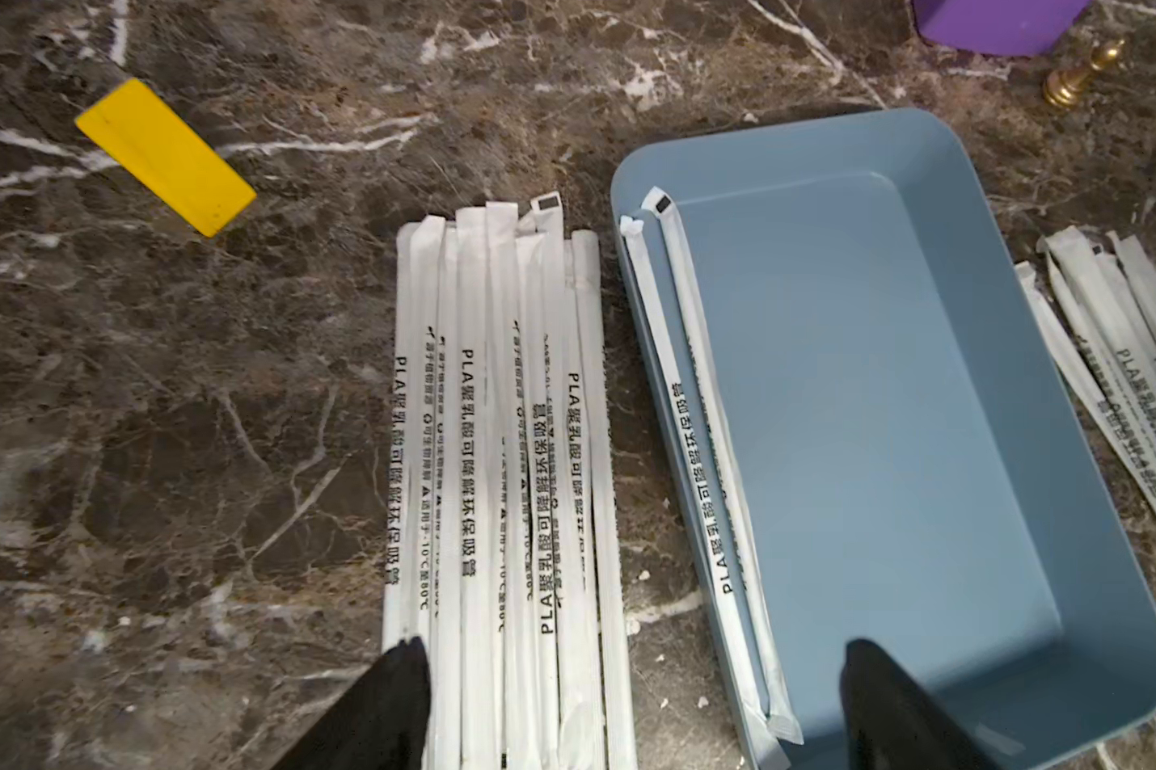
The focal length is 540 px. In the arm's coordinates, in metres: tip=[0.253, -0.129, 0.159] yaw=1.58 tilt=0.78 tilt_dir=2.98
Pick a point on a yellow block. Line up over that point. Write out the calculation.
Yellow block: at (132, 123)
Where the gripper would land: (569, 588)
Error right in the image ≈ -0.186 m
Error up in the image ≈ 0.175 m
Image right, in the arm's axes = (cos(yaw), sin(yaw)) = (cos(1.58), sin(1.58)) = (-0.009, 1.000)
Image up, in the arm's axes = (-sin(yaw), cos(yaw)) = (-1.000, -0.009)
Move = error right × image right + error up × image up = -0.186 × (-0.009, 1.000) + 0.175 × (-1.000, -0.009) = (-0.173, -0.188) m
Goal = tip + move = (0.253, -0.129) + (-0.173, -0.188) = (0.080, -0.317) m
Length of the move = √((-0.173)² + (-0.188)²) = 0.255 m
Lined up to begin with (within 0.02 m)? 0.255 ≥ 0.02, so no
